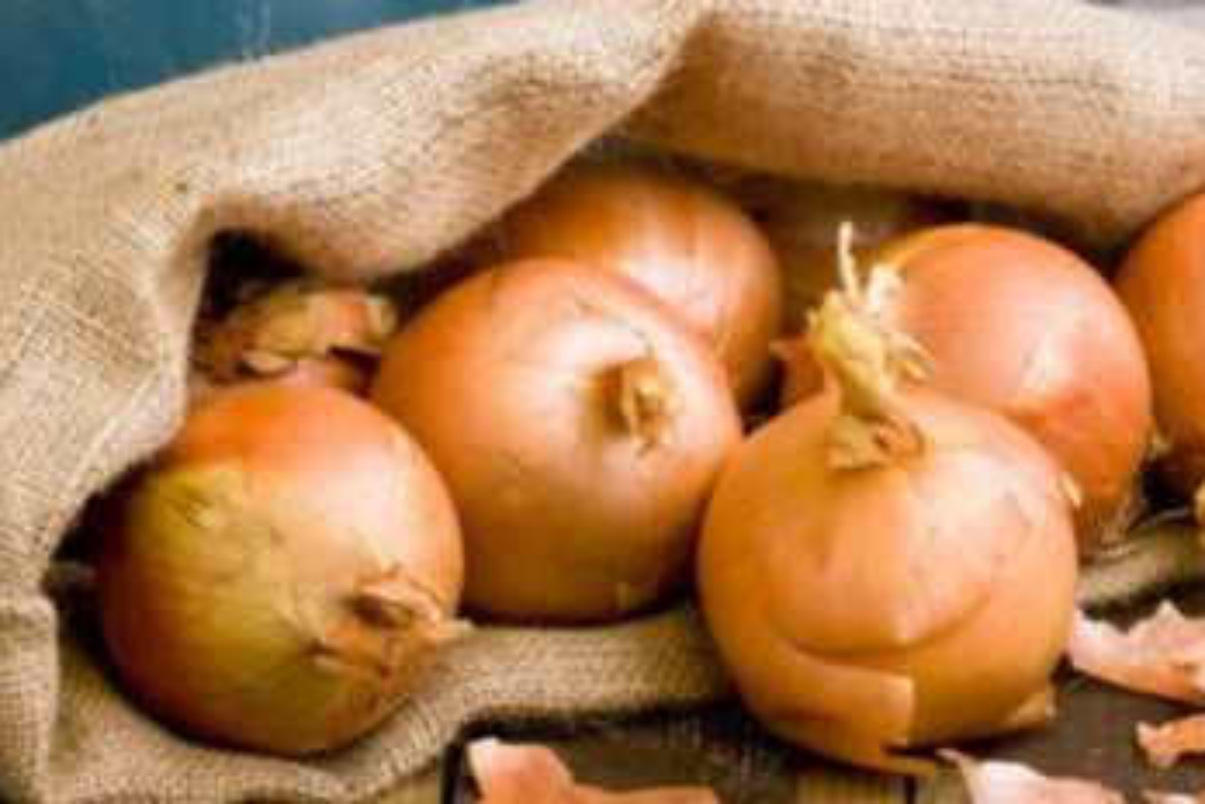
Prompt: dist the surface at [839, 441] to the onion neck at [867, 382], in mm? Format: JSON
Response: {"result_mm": 18}

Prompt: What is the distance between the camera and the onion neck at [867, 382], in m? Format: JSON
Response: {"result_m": 0.868}

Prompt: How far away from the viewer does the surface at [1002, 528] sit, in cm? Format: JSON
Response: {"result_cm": 88.3}

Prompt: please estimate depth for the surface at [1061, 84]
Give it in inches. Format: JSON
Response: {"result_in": 39.1}

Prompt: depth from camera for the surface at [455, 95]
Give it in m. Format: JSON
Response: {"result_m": 0.950}

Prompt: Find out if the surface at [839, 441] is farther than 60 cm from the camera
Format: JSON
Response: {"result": true}

